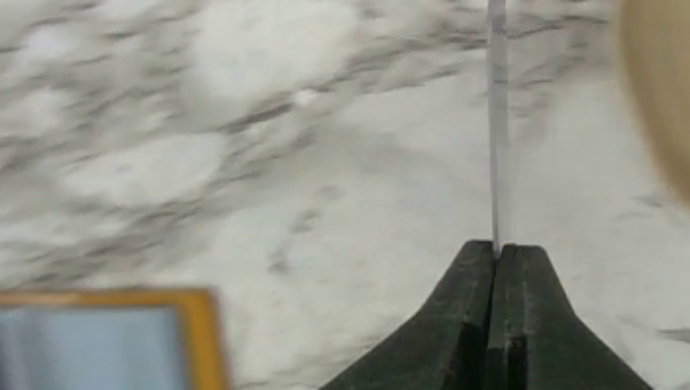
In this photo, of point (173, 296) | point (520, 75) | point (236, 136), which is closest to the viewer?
point (520, 75)

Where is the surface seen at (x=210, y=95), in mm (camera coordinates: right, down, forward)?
(-49, -38, 340)

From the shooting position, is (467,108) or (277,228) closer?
(467,108)

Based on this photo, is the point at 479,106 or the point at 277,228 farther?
the point at 277,228

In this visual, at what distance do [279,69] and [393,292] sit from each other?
0.309 ft

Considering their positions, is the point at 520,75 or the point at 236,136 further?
the point at 236,136

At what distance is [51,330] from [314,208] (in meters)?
0.129

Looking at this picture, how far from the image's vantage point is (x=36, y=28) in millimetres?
361

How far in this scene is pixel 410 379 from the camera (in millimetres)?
87

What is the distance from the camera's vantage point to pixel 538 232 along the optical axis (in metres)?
0.304

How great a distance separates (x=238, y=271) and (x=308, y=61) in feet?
0.293

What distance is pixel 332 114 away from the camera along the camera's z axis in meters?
0.323

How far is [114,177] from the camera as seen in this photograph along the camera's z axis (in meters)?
0.364

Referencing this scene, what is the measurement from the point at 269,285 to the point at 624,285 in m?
0.138

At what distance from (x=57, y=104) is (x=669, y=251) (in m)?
0.243

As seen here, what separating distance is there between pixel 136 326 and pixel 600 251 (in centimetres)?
19.1

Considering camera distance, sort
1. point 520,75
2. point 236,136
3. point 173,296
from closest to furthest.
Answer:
point 520,75 → point 236,136 → point 173,296

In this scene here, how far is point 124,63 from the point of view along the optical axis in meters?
0.350

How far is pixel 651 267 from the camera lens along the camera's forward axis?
292 millimetres

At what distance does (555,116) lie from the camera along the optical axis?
0.959 ft

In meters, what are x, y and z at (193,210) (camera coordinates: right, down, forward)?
(-0.057, 0.006, 0.354)

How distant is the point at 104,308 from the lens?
377mm

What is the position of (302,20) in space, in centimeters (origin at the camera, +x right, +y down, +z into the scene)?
(-1.4, -6.4, 31.9)
